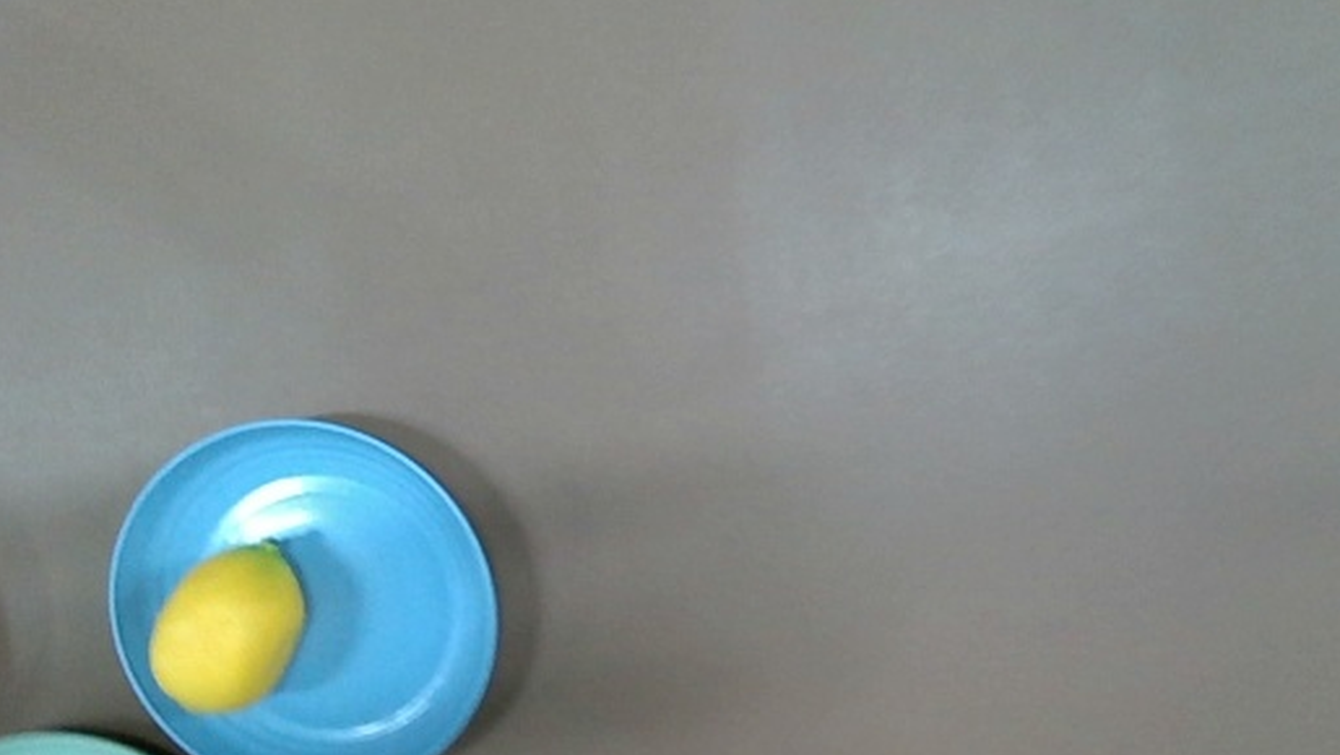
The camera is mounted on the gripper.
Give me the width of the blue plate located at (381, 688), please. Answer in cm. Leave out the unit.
20.4
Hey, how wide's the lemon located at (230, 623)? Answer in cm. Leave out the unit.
8.1
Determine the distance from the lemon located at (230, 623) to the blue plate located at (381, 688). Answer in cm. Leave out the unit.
8.5
